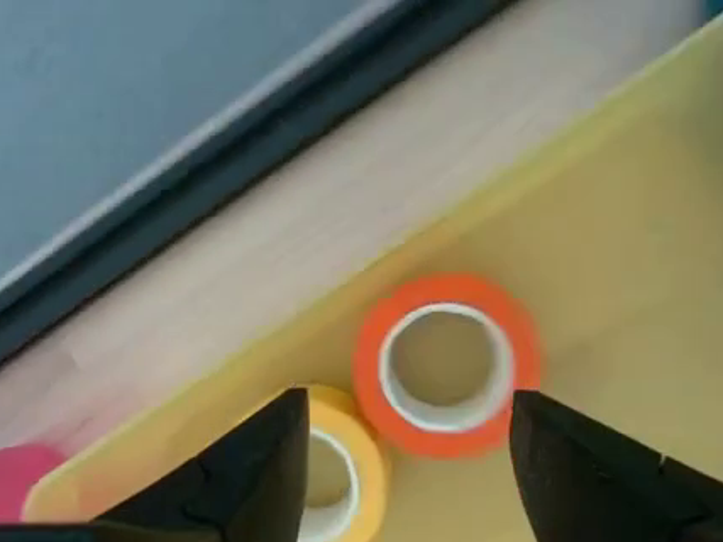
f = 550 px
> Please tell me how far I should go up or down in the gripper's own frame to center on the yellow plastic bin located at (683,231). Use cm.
up: 1.8
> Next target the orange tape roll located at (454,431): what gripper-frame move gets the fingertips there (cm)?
right: 2.2, down: 4.1, forward: 5.5
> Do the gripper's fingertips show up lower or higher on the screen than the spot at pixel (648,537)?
higher
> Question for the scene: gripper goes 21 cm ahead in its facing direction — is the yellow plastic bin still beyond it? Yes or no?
no
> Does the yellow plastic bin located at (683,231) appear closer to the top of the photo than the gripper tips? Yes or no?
yes
